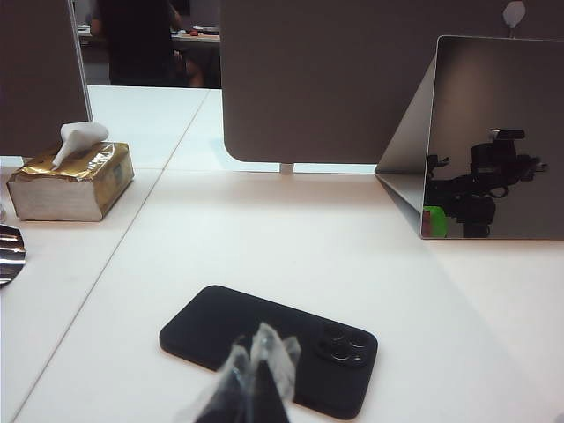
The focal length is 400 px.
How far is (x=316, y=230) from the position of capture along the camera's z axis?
0.49 metres

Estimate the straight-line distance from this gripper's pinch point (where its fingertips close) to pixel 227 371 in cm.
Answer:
20.9

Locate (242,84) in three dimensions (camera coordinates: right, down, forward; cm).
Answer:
(-6.8, -18.7, 58.2)

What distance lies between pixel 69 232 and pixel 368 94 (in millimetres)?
442

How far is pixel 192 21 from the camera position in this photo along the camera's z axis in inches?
122.18

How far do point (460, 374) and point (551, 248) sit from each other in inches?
10.52

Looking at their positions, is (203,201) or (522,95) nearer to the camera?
(522,95)

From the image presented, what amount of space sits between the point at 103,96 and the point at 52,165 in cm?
74.3

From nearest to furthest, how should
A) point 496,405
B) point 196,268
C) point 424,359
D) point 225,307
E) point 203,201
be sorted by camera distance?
point 496,405 < point 424,359 < point 225,307 < point 196,268 < point 203,201

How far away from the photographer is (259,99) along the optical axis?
592 millimetres

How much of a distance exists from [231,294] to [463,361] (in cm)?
19.9

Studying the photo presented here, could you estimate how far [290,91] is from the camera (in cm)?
58.9

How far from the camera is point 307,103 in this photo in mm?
597

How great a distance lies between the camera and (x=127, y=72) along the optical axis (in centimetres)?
237.2

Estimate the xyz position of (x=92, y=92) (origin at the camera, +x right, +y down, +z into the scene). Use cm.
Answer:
(-56.3, -34.3, 115.3)

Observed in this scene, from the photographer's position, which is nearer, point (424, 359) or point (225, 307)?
point (424, 359)

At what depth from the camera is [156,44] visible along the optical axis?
7.641ft

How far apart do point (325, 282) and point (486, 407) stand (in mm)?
170

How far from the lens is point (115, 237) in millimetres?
460

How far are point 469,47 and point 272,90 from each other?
26.5 cm

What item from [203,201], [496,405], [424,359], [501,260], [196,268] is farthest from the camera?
[203,201]

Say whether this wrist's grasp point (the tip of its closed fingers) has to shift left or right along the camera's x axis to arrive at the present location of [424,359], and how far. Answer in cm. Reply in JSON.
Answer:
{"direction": "right", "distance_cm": 11.5}

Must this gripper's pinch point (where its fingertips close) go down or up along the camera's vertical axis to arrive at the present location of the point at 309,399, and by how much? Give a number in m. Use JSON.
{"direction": "down", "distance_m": 0.087}

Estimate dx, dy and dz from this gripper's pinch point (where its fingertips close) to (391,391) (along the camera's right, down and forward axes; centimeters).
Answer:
(8.2, 9.0, 19.2)

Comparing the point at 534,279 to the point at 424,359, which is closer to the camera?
the point at 424,359

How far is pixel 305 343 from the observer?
0.31m

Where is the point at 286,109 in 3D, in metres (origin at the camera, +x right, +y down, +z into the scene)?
(-0.004, -0.155, 0.600)
